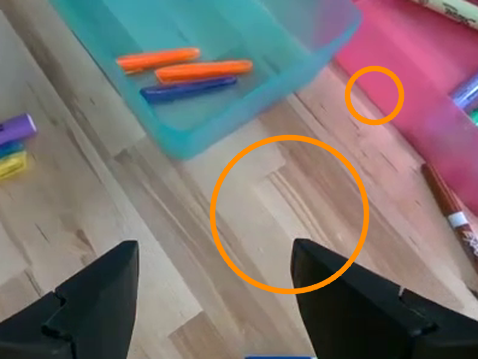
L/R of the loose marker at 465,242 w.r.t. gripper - right
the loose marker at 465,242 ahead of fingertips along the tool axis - 6.9 inches
